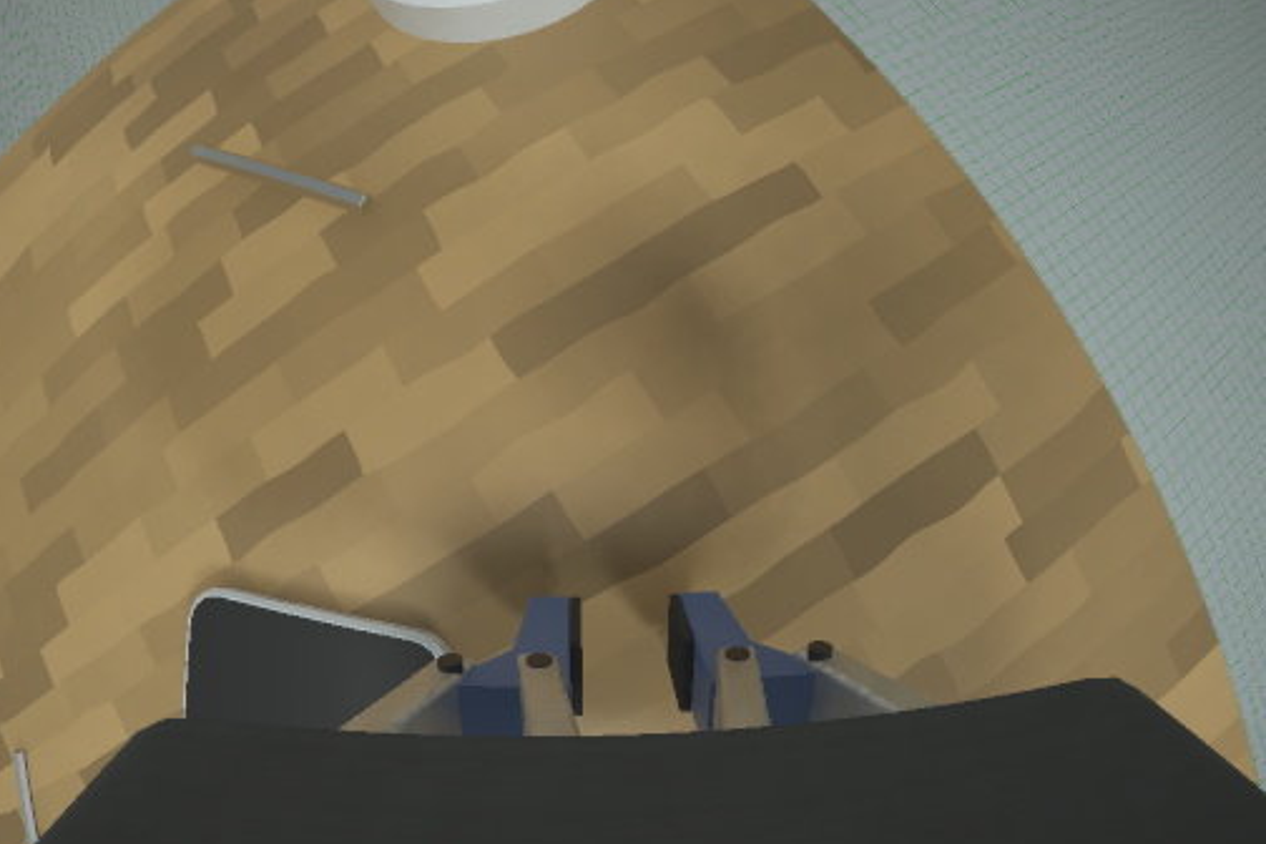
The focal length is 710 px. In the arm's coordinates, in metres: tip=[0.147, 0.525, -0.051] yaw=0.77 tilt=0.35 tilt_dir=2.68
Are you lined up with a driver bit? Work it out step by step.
Driver bit: at (282, 179)
Going straight down, the gripper lands at: (627, 623)
Offset right in the image ≈ -0.094 m
Offset up in the image ≈ 0.122 m
Image right, in the arm's axes = (cos(yaw), sin(yaw)) = (cos(0.77), sin(0.77)) = (0.718, 0.696)
Image up, in the arm's axes = (-sin(yaw), cos(yaw)) = (-0.696, 0.718)
Move = offset right * image right + offset up * image up = -0.094 * (0.718, 0.696) + 0.122 * (-0.696, 0.718) = (-0.152, 0.022) m
New position = tip + move = (0.147, 0.525) + (-0.152, 0.022) = (-0.005, 0.547) m
Length of the move = sqrt((-0.152)^2 + 0.022^2) = 0.154 m
Lined up (within 0.02 m)? 0.154 >= 0.02, so no
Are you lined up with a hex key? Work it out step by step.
Hex key: at (26, 797)
Going straight down, the gripper lands at: (627, 623)
Offset right in the image ≈ -0.206 m
Offset up in the image ≈ -0.075 m
Image right, in the arm's axes = (cos(yaw), sin(yaw)) = (cos(0.77), sin(0.77)) = (0.718, 0.696)
Image up, in the arm's axes = (-sin(yaw), cos(yaw)) = (-0.696, 0.718)
Move = offset right * image right + offset up * image up = -0.206 * (0.718, 0.696) + (-0.075) * (-0.696, 0.718) = (-0.096, -0.197) m
New position = tip + move = (0.147, 0.525) + (-0.096, -0.197) = (0.051, 0.328) m
Length of the move = sqrt((-0.096)^2 + (-0.197)^2) = 0.219 m
Lined up (within 0.02 m)? 0.219 >= 0.02, so no
